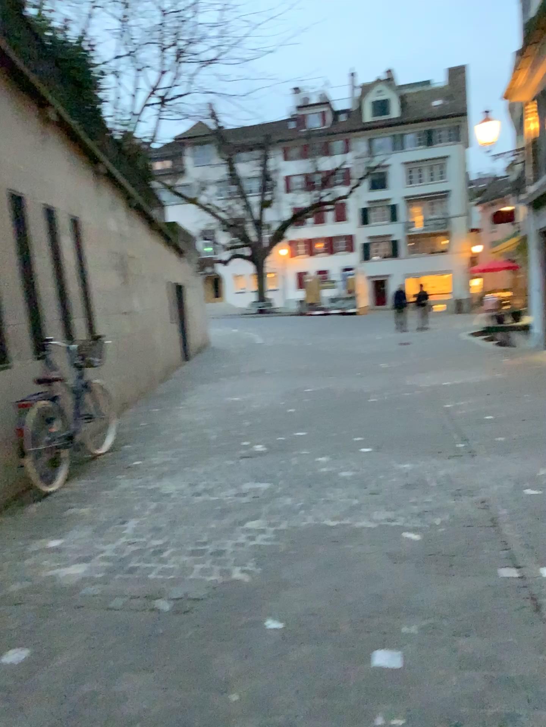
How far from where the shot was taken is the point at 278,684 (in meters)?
2.18

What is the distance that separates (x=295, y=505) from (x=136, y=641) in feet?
5.63

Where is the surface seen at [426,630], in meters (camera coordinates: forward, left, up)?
(2.50, -0.64, -1.14)

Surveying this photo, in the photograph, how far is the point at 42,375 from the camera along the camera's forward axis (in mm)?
4820

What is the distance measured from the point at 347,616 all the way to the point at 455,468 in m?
2.35

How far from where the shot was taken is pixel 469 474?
4551 millimetres

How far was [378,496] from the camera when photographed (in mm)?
4152

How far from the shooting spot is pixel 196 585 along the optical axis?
2967 millimetres

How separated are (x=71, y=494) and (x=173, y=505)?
34.3 inches

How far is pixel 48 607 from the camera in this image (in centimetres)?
277

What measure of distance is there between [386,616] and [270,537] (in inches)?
41.2

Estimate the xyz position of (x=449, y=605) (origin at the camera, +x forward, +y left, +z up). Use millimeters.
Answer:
(2703, -795, -1118)

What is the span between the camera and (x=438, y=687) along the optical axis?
7.04 ft

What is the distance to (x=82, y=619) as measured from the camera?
267cm

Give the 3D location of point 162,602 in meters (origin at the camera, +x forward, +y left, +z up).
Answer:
(2.81, 0.51, -1.15)

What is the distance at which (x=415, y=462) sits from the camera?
4.86 m
